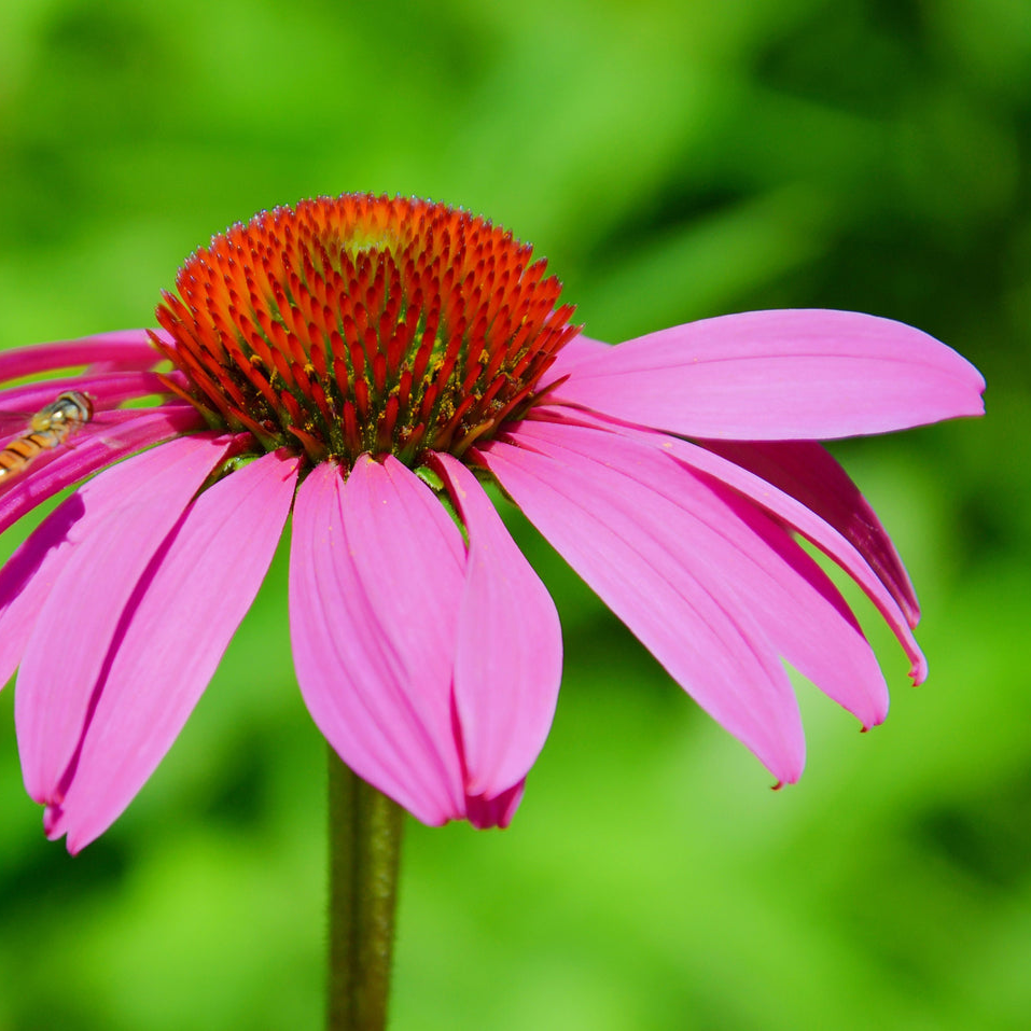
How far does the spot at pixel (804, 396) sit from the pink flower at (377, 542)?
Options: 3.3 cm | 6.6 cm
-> 3.3 cm
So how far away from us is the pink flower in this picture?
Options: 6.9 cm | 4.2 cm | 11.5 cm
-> 11.5 cm
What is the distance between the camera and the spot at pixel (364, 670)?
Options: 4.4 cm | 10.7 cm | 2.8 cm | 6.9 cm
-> 10.7 cm
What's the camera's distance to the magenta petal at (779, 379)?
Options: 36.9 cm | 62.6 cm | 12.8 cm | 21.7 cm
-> 12.8 cm
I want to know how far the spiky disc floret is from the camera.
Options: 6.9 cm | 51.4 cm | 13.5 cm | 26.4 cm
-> 13.5 cm
